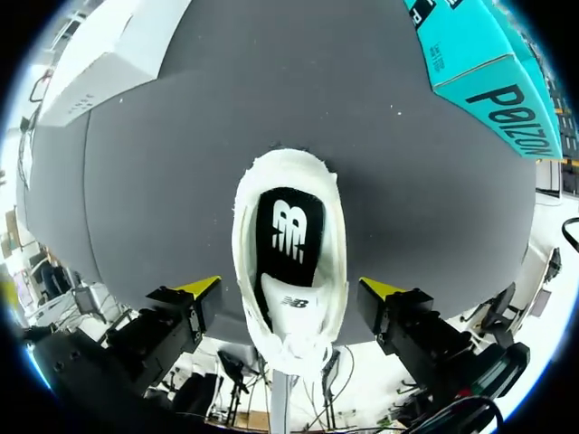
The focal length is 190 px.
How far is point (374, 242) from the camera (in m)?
0.216
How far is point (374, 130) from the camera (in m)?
0.188
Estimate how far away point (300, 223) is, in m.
0.161
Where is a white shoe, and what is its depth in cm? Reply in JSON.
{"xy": [288, 237], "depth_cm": 16.4}
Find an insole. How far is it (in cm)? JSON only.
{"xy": [290, 214], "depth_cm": 15.8}
